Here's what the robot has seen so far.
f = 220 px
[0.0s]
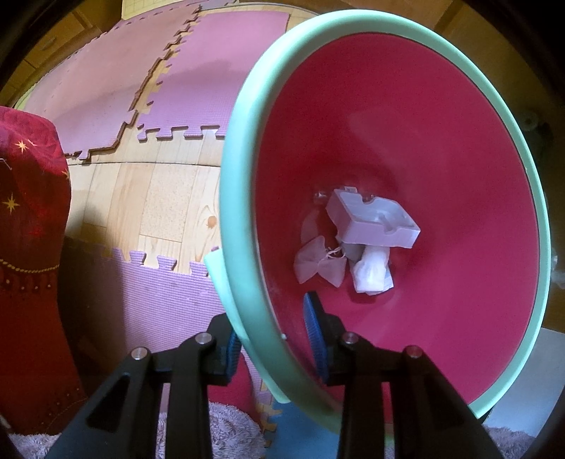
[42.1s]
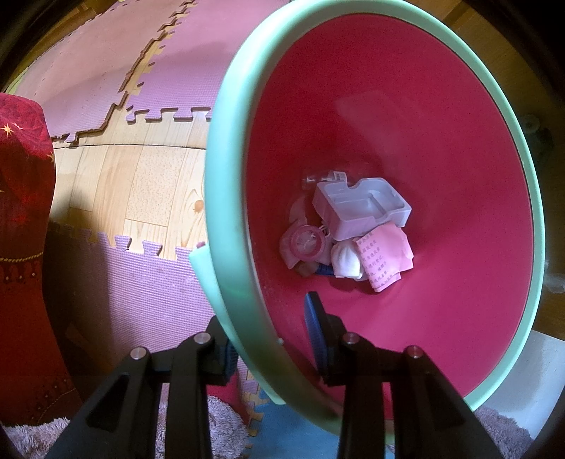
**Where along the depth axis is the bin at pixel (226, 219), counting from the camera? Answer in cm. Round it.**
6 centimetres.

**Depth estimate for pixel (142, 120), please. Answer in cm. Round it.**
28 centimetres.

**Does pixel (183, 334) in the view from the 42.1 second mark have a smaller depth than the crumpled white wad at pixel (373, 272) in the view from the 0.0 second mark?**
Nope.

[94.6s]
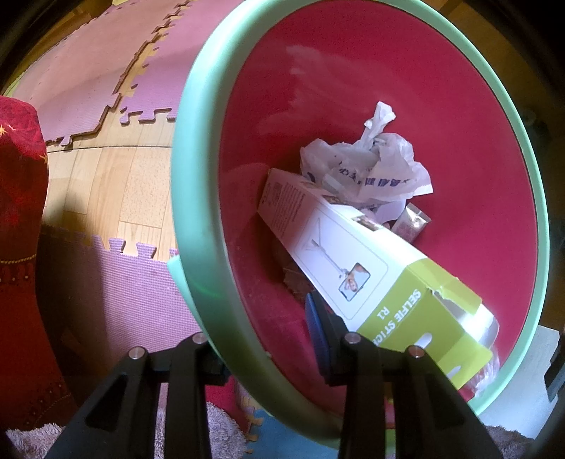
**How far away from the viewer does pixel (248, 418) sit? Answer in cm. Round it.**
30 centimetres.

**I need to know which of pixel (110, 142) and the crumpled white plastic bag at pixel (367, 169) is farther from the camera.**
Pixel (110, 142).

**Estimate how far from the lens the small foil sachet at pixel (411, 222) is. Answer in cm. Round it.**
22 centimetres.

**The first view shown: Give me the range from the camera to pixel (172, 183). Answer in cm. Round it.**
31 centimetres.

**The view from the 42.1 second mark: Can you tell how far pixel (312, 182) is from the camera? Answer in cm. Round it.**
27 centimetres.

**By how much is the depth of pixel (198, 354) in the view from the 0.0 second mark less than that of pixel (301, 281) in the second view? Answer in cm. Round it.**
21 centimetres.

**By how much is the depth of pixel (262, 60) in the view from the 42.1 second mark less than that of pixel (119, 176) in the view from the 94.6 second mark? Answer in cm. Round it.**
22 centimetres.

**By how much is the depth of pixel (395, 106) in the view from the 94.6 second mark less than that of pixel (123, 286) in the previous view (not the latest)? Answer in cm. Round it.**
14 centimetres.

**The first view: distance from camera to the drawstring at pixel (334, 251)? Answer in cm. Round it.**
28 centimetres.

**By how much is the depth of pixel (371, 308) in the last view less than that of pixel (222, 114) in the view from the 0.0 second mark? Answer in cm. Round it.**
22 centimetres.

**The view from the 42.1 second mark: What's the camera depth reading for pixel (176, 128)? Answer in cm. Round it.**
28 centimetres.

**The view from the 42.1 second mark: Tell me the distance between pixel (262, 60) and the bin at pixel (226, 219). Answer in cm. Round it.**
5 centimetres.

